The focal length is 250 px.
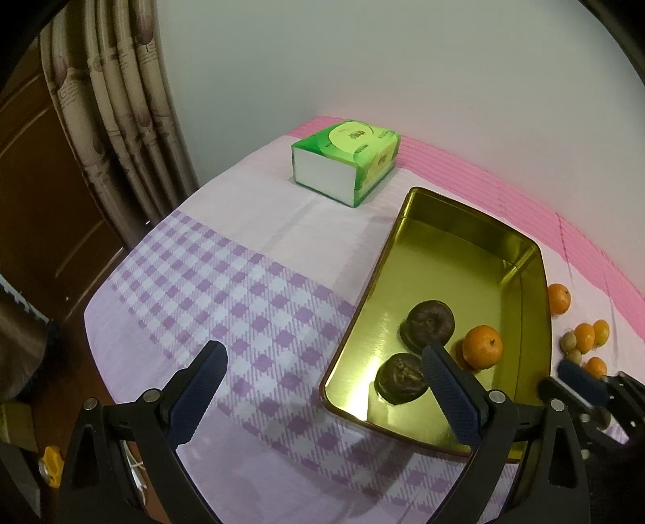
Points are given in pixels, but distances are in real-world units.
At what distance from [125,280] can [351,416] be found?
27.7 centimetres

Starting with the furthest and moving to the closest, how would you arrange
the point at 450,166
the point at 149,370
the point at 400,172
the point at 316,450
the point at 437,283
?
the point at 450,166 → the point at 400,172 → the point at 437,283 → the point at 149,370 → the point at 316,450

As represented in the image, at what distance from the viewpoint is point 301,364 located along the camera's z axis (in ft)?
0.599

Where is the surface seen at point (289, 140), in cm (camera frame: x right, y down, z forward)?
(-6.1, -24.1, 40.1)

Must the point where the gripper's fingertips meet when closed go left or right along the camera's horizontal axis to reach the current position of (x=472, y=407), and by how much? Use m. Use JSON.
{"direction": "right", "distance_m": 0.049}

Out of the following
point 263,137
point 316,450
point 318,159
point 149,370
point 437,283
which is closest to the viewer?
point 316,450

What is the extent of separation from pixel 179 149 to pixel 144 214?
308mm

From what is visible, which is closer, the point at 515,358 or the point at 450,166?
the point at 515,358

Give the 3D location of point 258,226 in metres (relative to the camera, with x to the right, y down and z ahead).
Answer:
(-0.073, -0.052, 0.268)

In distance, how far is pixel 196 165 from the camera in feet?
2.910

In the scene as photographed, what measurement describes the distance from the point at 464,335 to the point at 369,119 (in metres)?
0.450

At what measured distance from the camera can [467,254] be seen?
251mm

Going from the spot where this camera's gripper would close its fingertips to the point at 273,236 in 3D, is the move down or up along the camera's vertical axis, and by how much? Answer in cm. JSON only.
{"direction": "up", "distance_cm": 7.3}

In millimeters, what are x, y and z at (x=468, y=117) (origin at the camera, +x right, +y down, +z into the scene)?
(264, -281, 326)

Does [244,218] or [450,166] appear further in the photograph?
[450,166]

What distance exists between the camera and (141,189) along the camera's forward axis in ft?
2.398

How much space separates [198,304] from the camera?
212 mm

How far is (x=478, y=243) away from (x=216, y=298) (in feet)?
0.969

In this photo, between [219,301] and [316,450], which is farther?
[219,301]

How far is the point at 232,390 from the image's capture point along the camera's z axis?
0.168 metres

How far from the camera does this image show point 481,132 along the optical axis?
13.05 inches

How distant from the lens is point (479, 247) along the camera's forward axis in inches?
10.13

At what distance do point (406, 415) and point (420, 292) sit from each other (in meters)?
0.114

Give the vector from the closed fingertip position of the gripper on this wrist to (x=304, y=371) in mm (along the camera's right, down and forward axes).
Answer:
(-14, 41, 49)

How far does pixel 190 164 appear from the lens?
0.889 m

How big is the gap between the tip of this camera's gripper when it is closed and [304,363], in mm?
65

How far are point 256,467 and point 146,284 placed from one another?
8.42 inches
